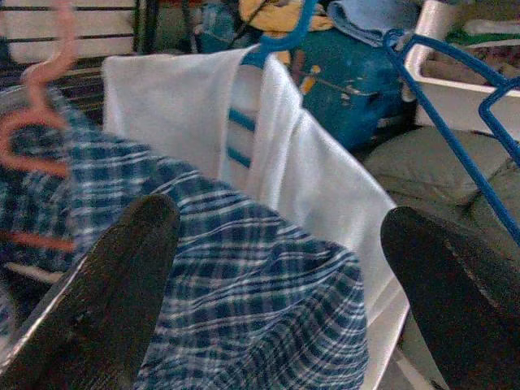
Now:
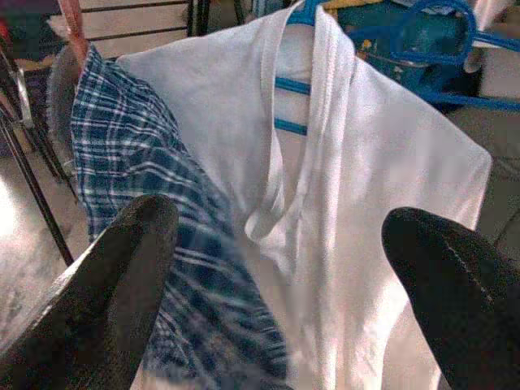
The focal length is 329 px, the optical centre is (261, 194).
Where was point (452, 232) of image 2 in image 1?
on the gripper
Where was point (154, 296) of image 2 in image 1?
on the gripper
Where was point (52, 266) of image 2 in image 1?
out of view
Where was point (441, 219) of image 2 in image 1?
on the gripper
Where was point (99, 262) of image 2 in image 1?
on the gripper
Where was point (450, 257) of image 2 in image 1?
on the gripper
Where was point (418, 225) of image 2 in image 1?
on the gripper
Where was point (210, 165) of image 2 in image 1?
hidden
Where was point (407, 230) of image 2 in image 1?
on the gripper
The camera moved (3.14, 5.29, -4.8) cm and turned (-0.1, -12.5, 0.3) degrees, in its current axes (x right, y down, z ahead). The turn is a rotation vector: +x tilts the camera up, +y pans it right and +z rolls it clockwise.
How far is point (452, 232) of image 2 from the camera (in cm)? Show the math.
In image 1: it moves with the camera, so can't triangulate
Depth ≈ 7.8 cm
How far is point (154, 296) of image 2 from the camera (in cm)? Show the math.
In image 1: it moves with the camera, so can't triangulate
Depth ≈ 8.2 cm
